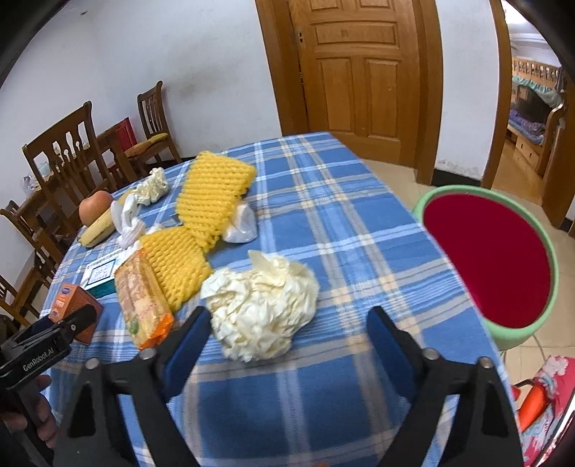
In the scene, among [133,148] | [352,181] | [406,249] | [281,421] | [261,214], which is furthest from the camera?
[133,148]

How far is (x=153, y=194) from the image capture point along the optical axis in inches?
11.35

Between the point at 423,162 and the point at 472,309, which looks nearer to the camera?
the point at 472,309

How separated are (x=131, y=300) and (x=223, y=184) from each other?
12.6cm

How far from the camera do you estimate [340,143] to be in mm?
350

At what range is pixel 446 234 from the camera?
299 mm

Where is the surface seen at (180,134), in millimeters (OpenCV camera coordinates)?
(-929, -1001, 1562)

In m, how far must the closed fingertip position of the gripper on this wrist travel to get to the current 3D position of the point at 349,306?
0.043

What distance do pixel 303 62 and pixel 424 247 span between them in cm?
153.1

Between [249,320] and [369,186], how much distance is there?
20.7cm

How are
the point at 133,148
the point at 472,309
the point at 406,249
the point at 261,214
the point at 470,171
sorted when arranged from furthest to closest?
the point at 133,148 → the point at 470,171 → the point at 261,214 → the point at 406,249 → the point at 472,309

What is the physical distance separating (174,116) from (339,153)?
1806 mm

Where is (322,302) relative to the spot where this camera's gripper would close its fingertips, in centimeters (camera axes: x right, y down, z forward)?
(2.3, 0.0, 2.0)

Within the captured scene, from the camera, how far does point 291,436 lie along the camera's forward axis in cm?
9.0

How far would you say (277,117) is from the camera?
1.231 m

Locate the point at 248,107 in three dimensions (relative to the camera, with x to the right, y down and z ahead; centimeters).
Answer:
(-26.6, -94.8, 123.7)

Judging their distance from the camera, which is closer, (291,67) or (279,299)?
(279,299)

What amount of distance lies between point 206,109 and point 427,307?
176.4cm

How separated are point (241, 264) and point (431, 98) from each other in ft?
4.103

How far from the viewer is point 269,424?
96 millimetres

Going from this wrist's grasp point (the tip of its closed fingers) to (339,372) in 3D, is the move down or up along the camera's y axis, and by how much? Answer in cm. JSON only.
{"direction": "down", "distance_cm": 3.6}

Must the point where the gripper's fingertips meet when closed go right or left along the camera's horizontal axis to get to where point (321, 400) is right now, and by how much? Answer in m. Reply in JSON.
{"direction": "right", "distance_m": 0.018}

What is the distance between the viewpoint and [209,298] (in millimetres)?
115

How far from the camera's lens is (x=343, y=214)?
209 millimetres

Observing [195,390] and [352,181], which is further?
[352,181]

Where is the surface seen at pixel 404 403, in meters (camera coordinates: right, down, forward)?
(0.067, 0.089, 0.091)

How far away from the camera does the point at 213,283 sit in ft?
0.386
